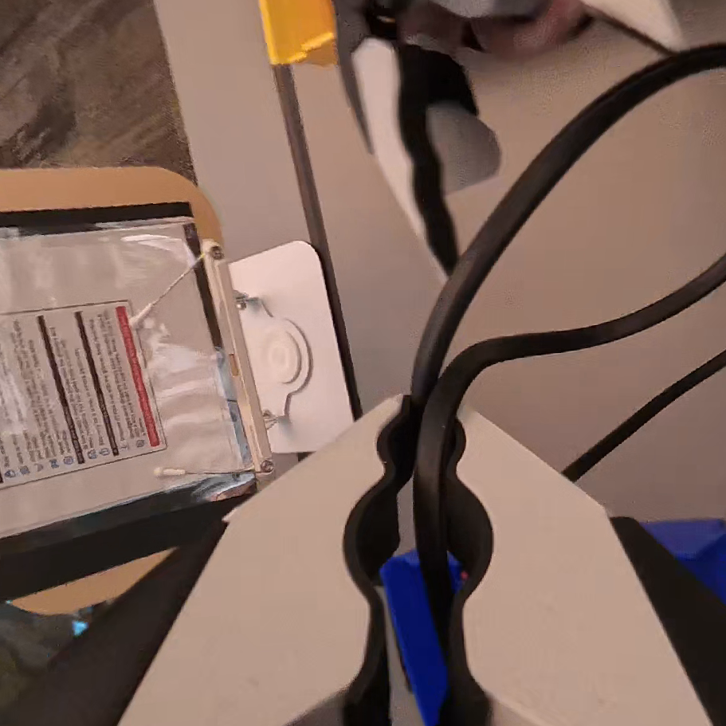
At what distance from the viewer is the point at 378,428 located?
118 mm

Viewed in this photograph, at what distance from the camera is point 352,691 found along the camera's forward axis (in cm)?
6.7

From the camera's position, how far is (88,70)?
7.115 ft

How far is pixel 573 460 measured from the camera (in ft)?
1.759

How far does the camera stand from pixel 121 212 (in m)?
0.568

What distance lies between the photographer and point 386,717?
3.19 inches

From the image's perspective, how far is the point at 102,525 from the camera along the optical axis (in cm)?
53.8
